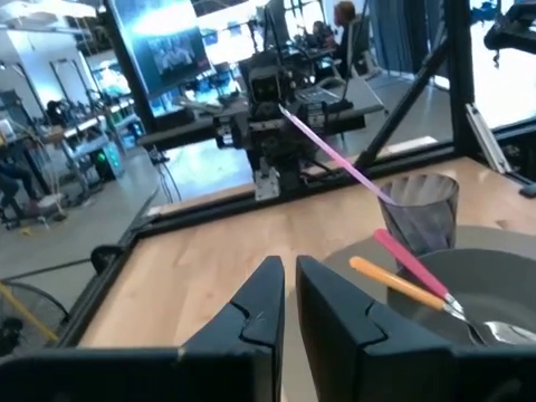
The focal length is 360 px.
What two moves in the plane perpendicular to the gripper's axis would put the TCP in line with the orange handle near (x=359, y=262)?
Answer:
101mm right and 132mm down
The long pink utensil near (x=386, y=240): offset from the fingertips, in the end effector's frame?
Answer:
139mm right, 119mm down and 269mm forward
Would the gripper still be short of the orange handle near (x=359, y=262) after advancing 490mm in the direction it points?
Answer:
no
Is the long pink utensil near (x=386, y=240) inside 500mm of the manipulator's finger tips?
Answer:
yes
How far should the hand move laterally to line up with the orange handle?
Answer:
101mm right
